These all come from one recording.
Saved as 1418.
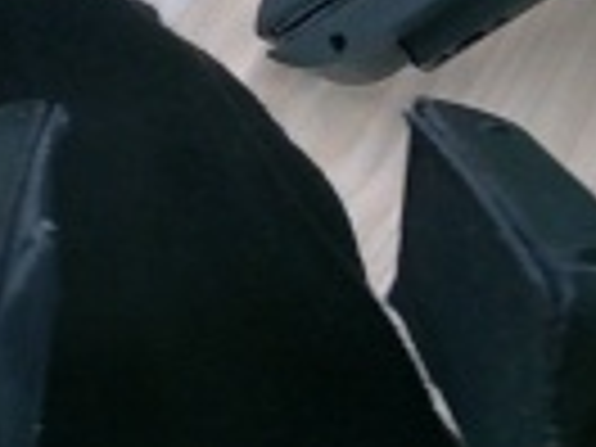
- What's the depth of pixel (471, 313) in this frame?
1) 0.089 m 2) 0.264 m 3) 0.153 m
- 1)
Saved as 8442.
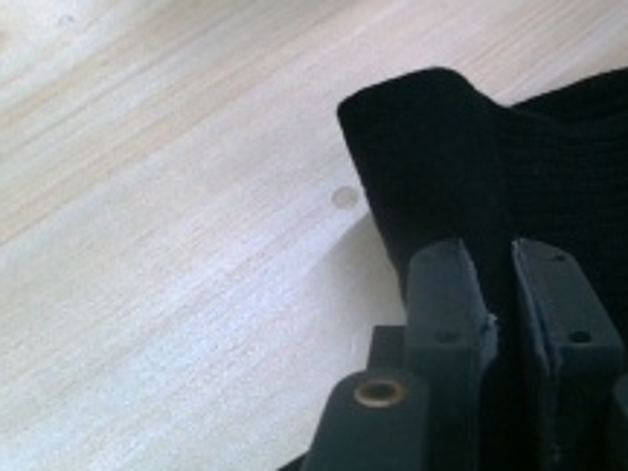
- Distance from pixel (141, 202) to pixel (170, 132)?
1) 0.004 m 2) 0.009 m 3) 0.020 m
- 3)
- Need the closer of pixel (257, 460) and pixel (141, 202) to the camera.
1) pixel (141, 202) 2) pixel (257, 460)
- 2)
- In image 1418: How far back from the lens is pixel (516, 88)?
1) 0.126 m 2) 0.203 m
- 2)
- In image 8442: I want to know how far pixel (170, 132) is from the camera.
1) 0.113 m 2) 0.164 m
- 2)
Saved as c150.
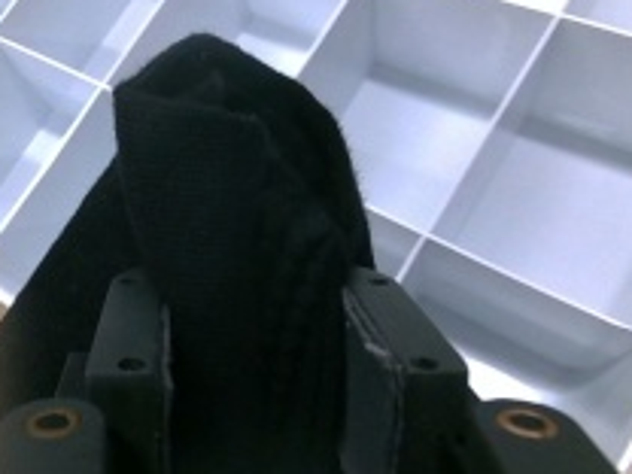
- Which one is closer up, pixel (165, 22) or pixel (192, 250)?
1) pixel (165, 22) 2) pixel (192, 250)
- 2)
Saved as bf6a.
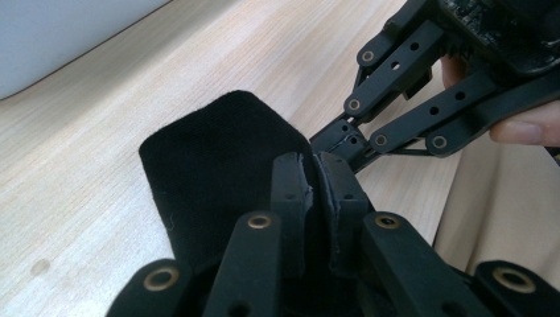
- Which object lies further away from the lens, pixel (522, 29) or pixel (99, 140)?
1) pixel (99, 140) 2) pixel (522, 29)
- 1)
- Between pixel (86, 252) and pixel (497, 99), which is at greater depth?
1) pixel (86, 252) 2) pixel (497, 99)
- 1)
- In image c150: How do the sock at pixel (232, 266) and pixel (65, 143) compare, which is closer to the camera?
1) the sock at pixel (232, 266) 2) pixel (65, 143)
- 1)
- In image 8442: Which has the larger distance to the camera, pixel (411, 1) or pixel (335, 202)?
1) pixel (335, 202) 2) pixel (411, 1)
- 2)
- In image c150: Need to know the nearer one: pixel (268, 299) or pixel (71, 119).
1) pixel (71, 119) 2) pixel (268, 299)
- 2)
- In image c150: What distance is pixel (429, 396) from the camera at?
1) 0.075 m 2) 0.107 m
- 1)
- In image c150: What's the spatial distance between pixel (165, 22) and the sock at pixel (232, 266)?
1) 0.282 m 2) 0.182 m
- 2)
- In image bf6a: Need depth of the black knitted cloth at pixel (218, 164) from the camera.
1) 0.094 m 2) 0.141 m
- 1)
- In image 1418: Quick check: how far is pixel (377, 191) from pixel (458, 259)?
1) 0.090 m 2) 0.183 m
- 1)
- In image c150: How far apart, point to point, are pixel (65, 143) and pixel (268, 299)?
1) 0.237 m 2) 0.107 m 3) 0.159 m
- 3)
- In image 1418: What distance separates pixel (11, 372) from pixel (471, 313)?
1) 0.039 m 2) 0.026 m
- 1)
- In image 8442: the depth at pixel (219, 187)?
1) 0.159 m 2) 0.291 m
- 1)
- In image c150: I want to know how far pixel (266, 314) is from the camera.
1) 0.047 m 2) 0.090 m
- 2)
